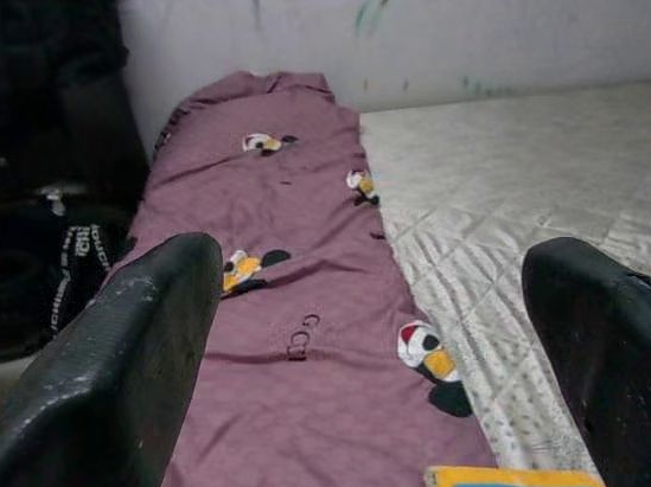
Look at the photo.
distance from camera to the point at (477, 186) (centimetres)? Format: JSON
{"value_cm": 93.4}

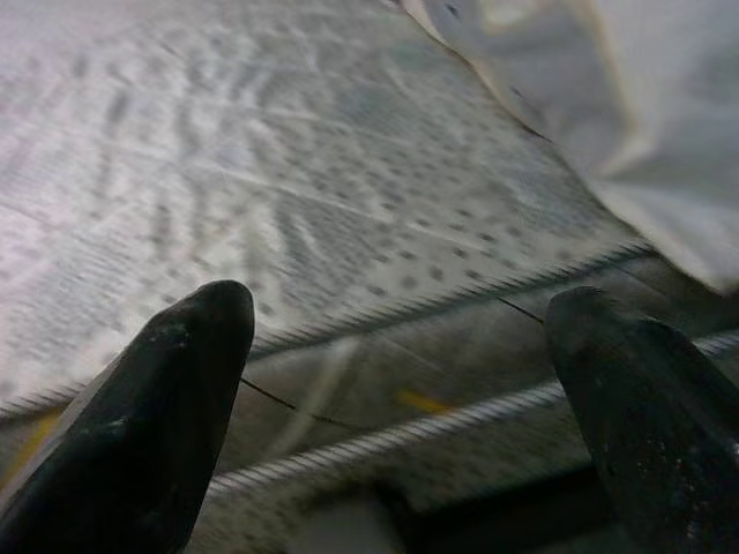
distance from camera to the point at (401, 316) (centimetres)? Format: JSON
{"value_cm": 23.8}

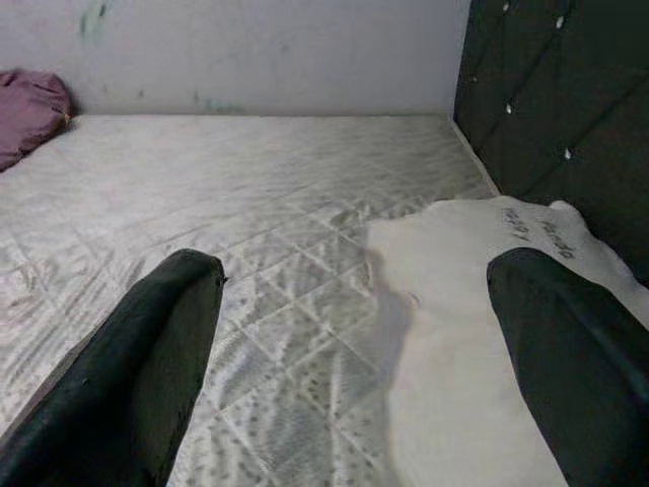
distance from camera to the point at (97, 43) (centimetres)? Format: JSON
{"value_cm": 124.8}

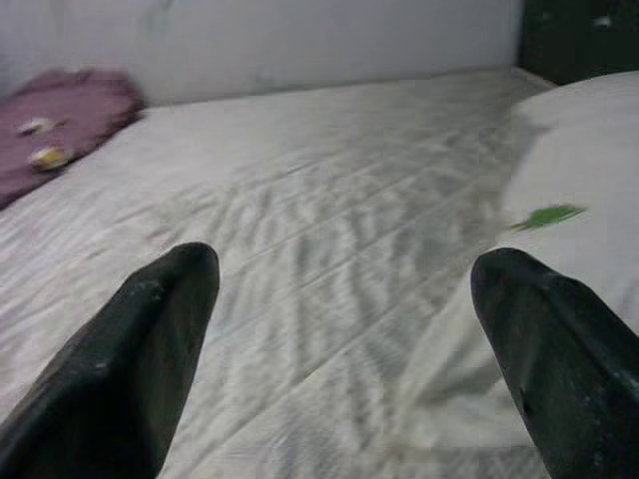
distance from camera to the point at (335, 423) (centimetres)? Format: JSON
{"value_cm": 32.6}

